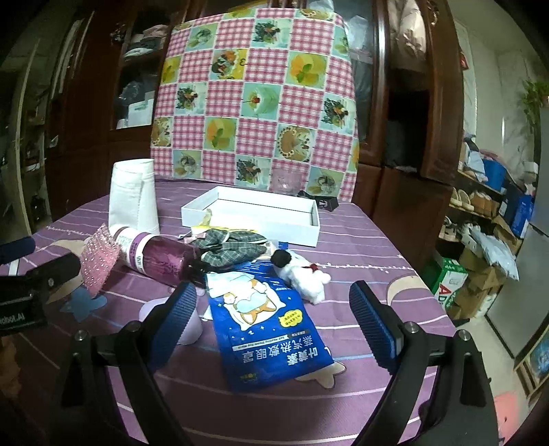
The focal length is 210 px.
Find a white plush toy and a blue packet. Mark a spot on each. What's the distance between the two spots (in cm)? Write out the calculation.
White plush toy: at (302, 274), depth ≈ 22.8 cm
Blue packet: at (269, 341), depth ≈ 17.3 cm
Gap across the image ≈ 6.2 cm
Depth gap = 22.8 − 17.3 = 5.5 cm
Distance = √(gap across the image² + depth gap²) = √(6.2² + 5.5²) = 8.3 cm
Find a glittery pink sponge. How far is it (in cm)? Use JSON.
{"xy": [100, 254], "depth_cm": 20.0}
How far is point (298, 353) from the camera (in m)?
0.17
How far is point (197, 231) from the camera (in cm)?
31.9
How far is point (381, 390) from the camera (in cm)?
12.8
